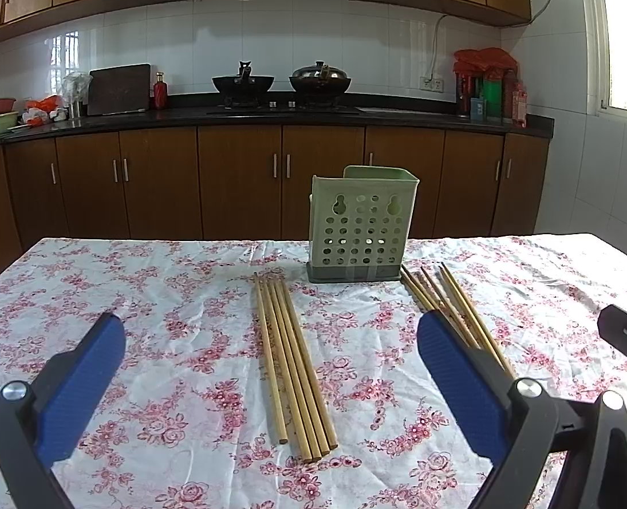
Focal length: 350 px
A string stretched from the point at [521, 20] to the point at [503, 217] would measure 1.28 meters.
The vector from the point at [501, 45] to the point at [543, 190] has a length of 1.08 meters.
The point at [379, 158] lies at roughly 1.60 meters from the camera.
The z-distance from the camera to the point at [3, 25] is 1.12 meters.
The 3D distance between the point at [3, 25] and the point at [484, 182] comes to 2.98 meters.
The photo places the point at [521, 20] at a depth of 1.58 meters.
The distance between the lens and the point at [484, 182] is 1.72 meters.
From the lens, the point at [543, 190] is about 1.79 meters away.
